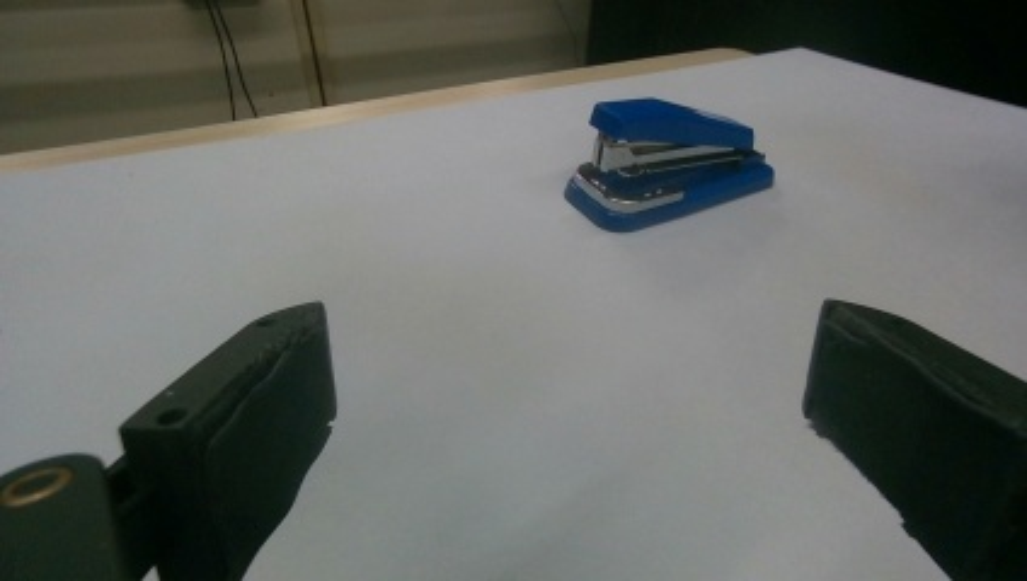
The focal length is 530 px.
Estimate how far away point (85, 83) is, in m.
1.101
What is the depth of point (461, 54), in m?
1.585
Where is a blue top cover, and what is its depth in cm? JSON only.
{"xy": [640, 119], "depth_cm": 27.3}
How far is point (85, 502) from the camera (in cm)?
5.2
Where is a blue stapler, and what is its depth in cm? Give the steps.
Position in the image: (674, 163)
Edges: (668, 102), (668, 219)
Size in pixels = 219 − 102 = 117 px
Actual size ≈ 6.4 cm
Distance = focal length × actual size / size in pixels = 530 × 6.4 / 117 = 29.0 cm
